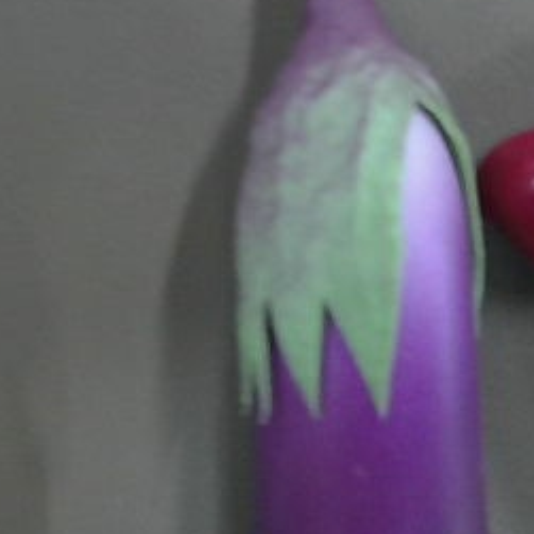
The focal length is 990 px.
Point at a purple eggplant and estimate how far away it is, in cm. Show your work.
Position in the image: (356, 218)
Edge pixels: (241, 293), (479, 284)
Apparent span = sqrt((479 - 241)**2 + (293 - 284)**2) = 238 px
Physical span ~ 3.7 cm
Depth = focal length * physical span / apparent span = 990 * 3.7 / 238 = 15.4 cm
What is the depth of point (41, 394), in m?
0.17
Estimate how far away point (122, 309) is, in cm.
17.5
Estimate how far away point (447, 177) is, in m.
0.15
